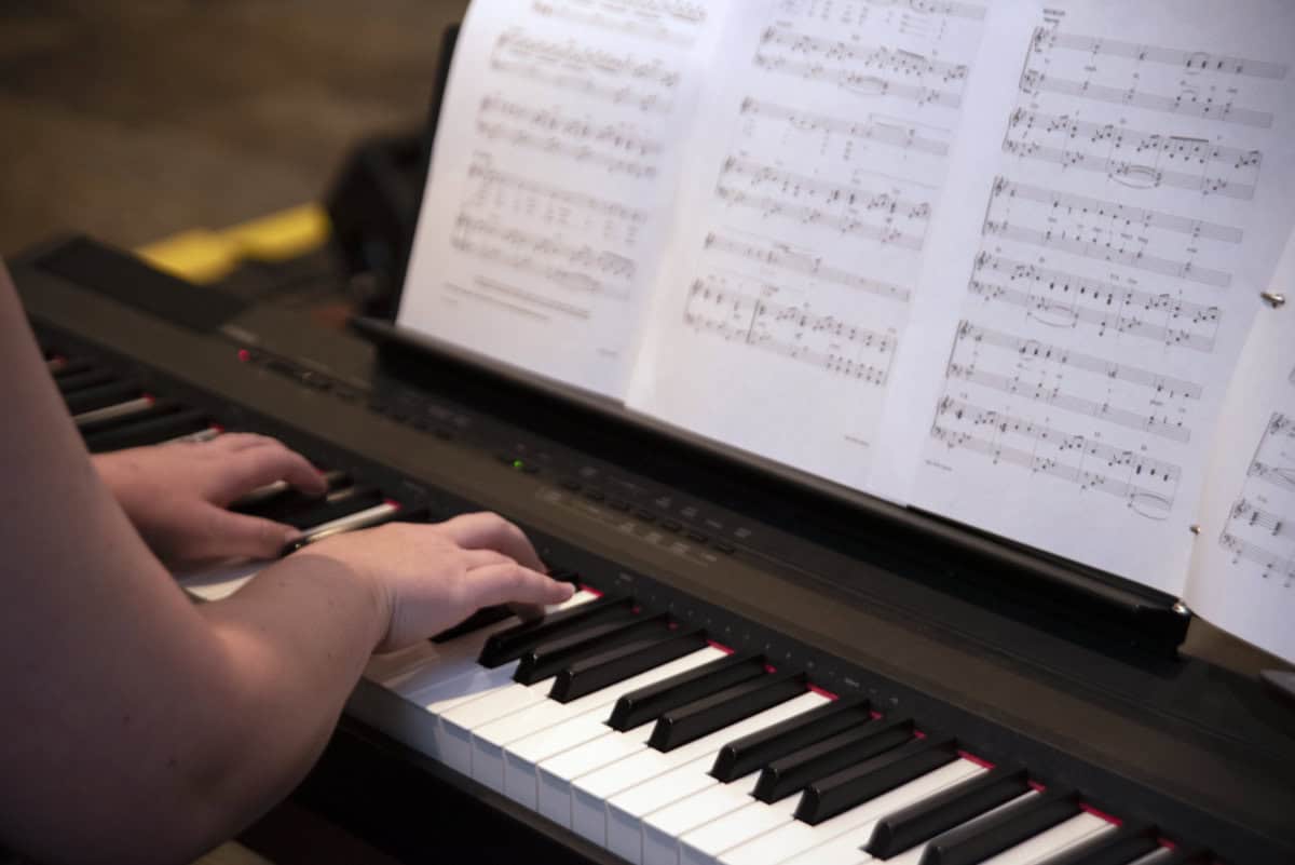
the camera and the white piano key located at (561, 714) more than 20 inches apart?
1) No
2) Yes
2) Yes
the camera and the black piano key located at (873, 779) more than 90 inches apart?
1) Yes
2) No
2) No
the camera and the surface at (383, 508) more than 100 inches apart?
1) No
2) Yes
1) No
